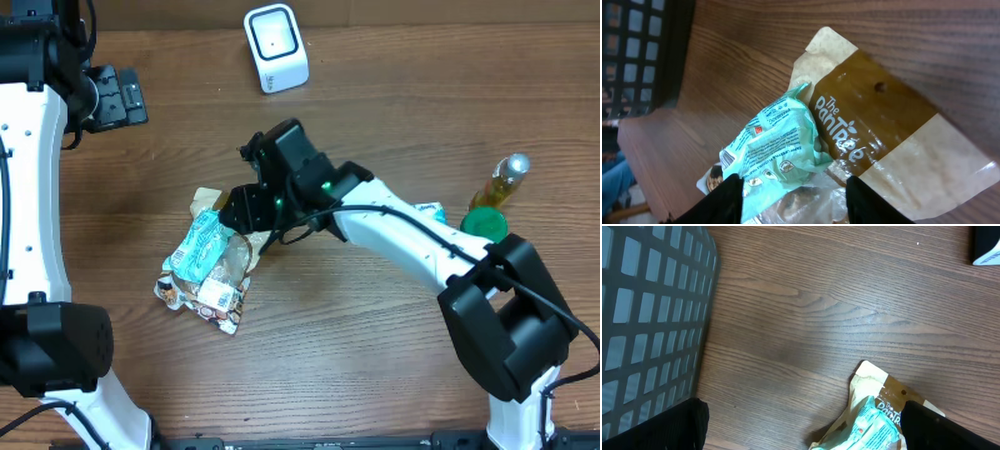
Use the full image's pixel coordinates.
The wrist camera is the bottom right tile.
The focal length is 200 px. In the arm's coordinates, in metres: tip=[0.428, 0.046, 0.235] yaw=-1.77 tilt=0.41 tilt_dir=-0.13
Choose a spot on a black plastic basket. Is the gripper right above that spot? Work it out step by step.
Black plastic basket: at (652, 300)
Where the gripper would land: (805, 352)
Offset right in the picture ≈ -0.137 m
Offset up in the picture ≈ 0.061 m
Picture right, in the arm's axes = (cos(yaw), sin(yaw)) = (cos(-1.77), sin(-1.77)) = (-0.198, -0.980)
Picture up, in the arm's axes = (-sin(yaw), cos(yaw)) = (0.980, -0.198)
Move = offset right × picture right + offset up × picture up = -0.137 × (-0.198, -0.980) + 0.061 × (0.980, -0.198) = (0.087, 0.122) m
Target = tip + move = (0.428, 0.046) + (0.087, 0.122) = (0.515, 0.168) m
Distance to move = √(0.087² + 0.122²) = 0.150 m
Lined up (within 0.02 m)? 0.150 ≥ 0.02, so no
